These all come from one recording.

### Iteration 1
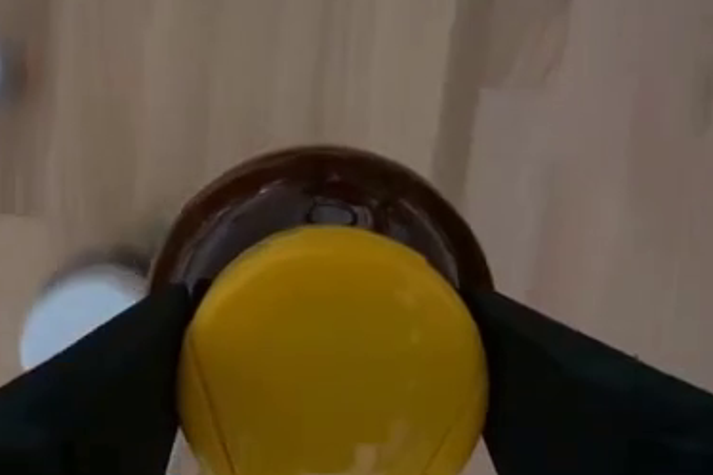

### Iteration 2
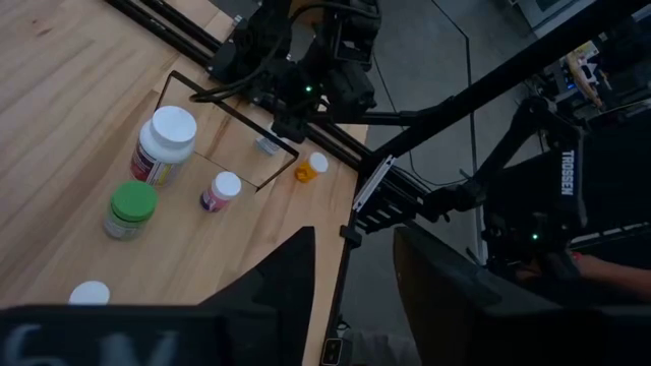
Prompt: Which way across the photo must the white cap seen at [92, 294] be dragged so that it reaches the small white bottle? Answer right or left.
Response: Right.

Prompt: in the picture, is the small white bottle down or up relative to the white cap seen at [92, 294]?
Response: Up.

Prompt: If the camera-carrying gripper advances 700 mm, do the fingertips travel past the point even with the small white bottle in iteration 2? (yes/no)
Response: Yes.

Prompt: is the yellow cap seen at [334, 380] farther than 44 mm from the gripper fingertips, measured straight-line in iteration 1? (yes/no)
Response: No.

